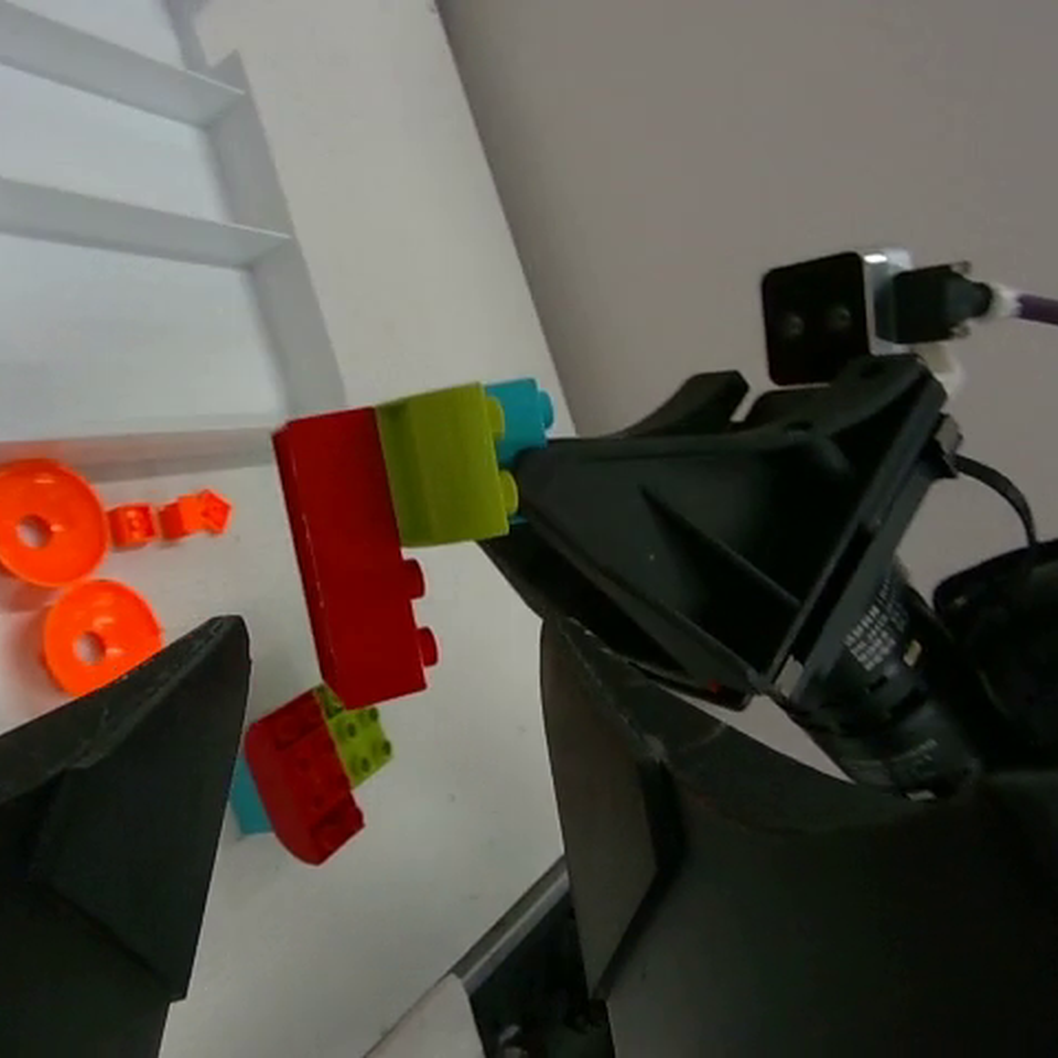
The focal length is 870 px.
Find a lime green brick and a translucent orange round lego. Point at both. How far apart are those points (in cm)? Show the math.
Lime green brick: at (450, 494), depth ≈ 18.1 cm
Translucent orange round lego: at (98, 629), depth ≈ 31.8 cm
Offset across the image ≈ 13.5 cm
Depth offset = 31.8 - 18.1 = 13.7 cm
Straight-line distance = sqrt(offset across the image^2 + depth offset^2) = sqrt(13.5^2 + 13.7^2) = 19.2 cm
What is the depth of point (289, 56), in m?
0.55
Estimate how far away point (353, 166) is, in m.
0.57
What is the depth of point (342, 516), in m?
0.19
